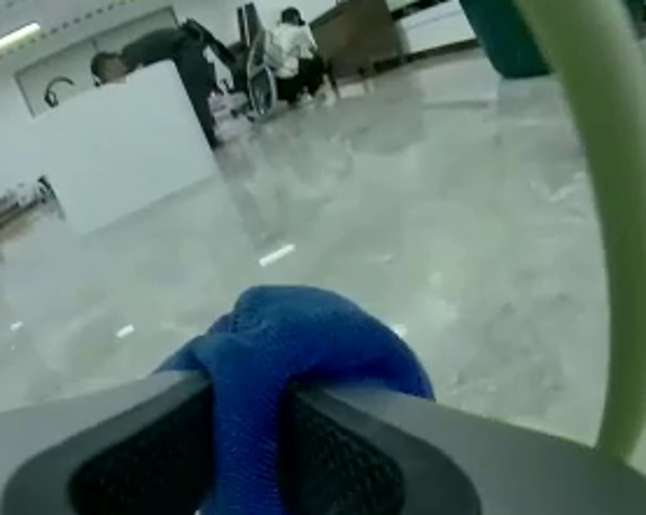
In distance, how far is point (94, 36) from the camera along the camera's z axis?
436.5 centimetres

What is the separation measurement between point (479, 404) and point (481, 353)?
0.192ft

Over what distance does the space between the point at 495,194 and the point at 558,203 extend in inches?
4.30

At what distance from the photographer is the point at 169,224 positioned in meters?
1.063

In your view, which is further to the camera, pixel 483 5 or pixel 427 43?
pixel 427 43

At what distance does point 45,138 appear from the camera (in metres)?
1.118

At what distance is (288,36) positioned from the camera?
2765 mm

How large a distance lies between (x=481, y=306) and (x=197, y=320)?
40.6 cm

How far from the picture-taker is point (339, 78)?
3487mm

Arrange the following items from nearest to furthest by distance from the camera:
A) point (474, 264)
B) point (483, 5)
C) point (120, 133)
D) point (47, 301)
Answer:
point (474, 264) → point (47, 301) → point (483, 5) → point (120, 133)

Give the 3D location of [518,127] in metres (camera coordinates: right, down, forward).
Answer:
(0.492, -0.301, 0.801)

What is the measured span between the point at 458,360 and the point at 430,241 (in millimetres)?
227

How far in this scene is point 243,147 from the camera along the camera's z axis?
1.917 meters

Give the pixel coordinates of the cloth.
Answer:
(295,346)

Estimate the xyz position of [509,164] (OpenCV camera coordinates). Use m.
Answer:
(0.370, -0.170, 0.657)

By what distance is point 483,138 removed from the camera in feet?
2.660

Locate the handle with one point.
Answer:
[600, 85]

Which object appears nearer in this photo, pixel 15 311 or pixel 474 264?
pixel 474 264

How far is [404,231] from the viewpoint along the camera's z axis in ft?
1.916
